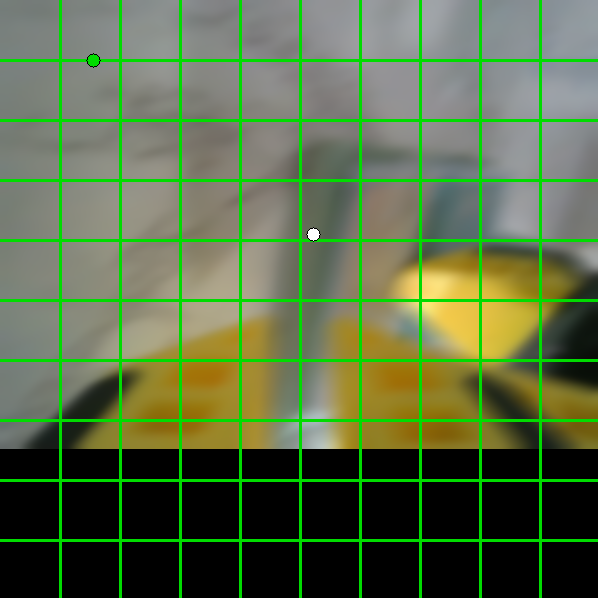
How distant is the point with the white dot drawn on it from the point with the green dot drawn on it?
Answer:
about 2.8 inches
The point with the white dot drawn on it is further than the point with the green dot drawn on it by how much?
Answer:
about 2.0 inches
